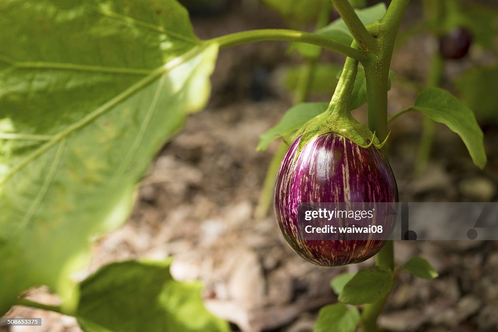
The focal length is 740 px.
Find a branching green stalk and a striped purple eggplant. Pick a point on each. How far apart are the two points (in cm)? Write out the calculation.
Branching green stalk: at (286, 38), depth ~ 44.2 cm
Striped purple eggplant: at (335, 185), depth ~ 42.0 cm
Gap in the image plane ~ 9.2 cm
Depth gap = 44.2 - 42.0 = 2.2 cm
Distance = sqrt(gap in the image plane**2 + depth gap**2) = sqrt(9.2**2 + 2.2**2) = 9.5 cm
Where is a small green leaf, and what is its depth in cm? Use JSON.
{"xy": [341, 29], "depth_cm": 50.9}
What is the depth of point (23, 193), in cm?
41.5
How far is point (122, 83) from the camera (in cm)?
44.8
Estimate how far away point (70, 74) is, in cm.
44.9
